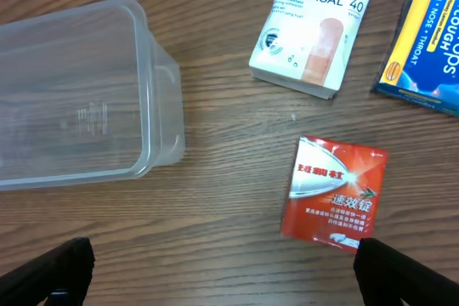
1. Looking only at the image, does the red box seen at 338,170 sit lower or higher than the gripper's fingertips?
higher
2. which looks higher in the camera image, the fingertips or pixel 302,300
the fingertips
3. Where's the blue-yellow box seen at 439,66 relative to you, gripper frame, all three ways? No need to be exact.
17 cm right, 4 cm up and 15 cm forward
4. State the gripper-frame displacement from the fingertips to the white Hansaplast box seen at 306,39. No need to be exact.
7 cm right, 6 cm up and 17 cm forward
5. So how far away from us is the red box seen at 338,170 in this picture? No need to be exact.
~23 cm
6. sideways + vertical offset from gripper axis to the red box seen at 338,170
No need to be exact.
10 cm right and 4 cm down
